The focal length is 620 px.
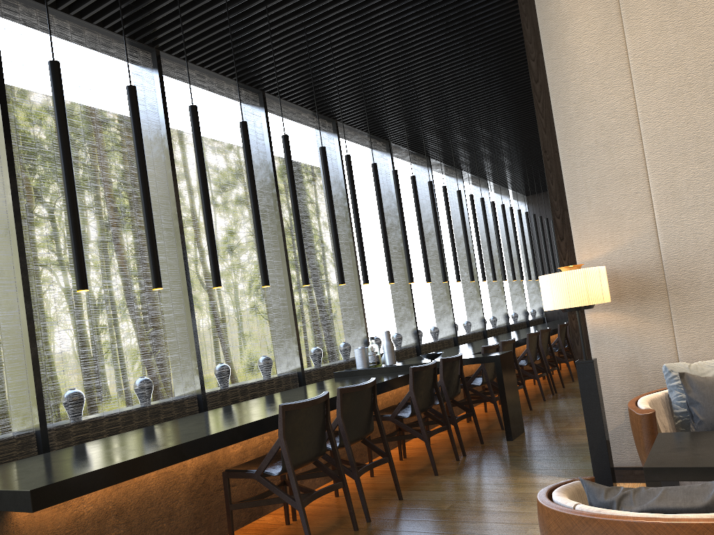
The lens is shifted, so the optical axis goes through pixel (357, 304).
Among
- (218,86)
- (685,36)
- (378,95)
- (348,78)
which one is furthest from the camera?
(378,95)

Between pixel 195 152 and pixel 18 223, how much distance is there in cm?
133

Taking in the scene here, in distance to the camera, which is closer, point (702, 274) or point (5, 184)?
point (702, 274)

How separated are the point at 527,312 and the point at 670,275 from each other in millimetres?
11065

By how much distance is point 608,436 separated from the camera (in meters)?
3.58

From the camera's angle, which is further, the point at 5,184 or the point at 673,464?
the point at 5,184

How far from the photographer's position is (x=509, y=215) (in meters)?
14.6

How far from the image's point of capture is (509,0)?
5632mm

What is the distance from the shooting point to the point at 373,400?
4.18 meters

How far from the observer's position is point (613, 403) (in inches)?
150

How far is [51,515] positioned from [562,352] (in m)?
7.69

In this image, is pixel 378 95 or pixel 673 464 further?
pixel 378 95

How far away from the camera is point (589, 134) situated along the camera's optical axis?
12.5 ft

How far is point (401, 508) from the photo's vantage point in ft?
12.9

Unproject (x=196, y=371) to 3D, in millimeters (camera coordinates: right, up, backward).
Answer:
(-1423, -602, -5490)

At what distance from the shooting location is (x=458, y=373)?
5.46 meters

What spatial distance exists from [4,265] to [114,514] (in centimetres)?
213

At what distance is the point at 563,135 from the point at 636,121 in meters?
0.42

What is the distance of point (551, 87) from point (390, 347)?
3.00 metres

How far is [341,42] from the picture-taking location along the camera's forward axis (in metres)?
5.98

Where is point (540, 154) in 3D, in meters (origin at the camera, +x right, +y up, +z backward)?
(3.49, 2.83, -11.72)

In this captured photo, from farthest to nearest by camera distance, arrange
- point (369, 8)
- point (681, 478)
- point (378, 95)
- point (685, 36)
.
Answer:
1. point (378, 95)
2. point (369, 8)
3. point (685, 36)
4. point (681, 478)

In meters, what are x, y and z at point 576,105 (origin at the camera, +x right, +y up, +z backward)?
(1.37, 1.24, -3.85)
